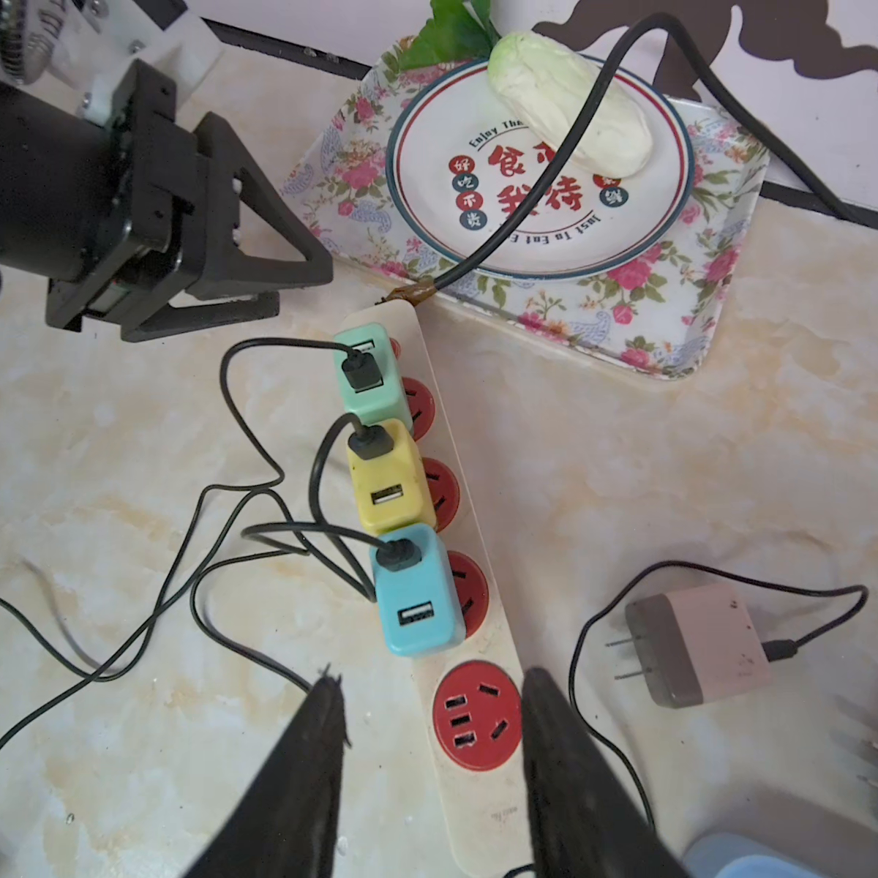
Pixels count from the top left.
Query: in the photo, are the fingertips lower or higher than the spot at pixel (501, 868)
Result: In the photo, the fingertips appear higher than the spot at pixel (501, 868).
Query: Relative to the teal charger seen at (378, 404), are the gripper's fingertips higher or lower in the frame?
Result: The gripper's fingertips are lower in the frame.
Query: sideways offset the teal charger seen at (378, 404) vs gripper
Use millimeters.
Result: 24 millimeters left to line up with the teal charger seen at (378, 404).
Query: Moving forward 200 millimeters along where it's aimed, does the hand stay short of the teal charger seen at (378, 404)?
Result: No
